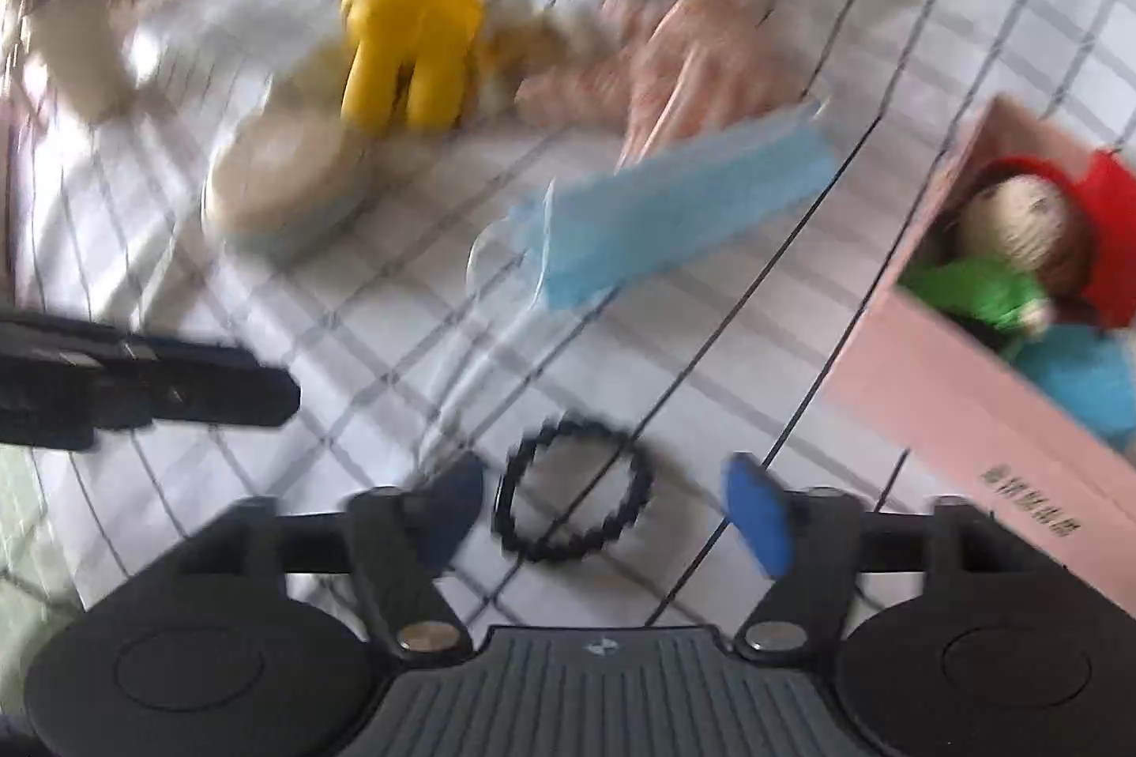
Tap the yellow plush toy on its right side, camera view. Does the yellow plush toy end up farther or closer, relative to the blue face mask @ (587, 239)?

farther

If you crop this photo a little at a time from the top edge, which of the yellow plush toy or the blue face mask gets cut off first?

the yellow plush toy

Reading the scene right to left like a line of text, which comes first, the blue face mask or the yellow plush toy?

the blue face mask

